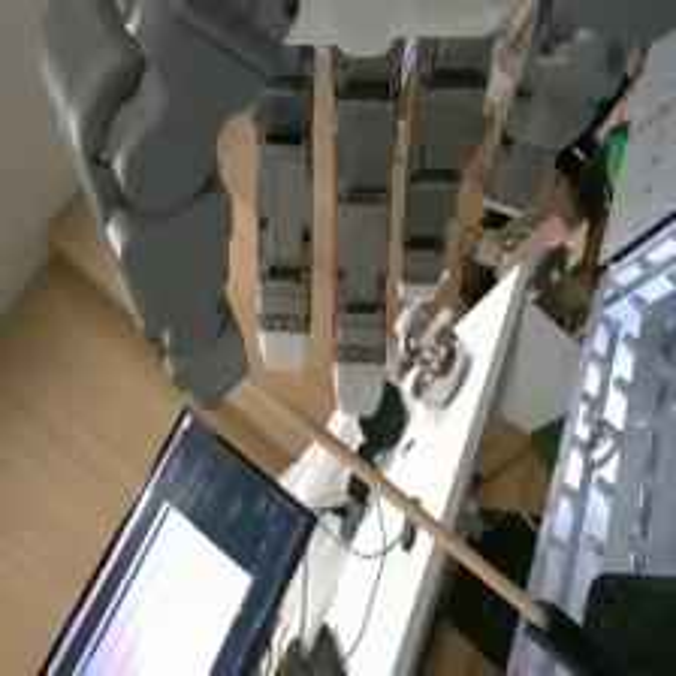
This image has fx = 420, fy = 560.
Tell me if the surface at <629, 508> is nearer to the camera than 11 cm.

nope

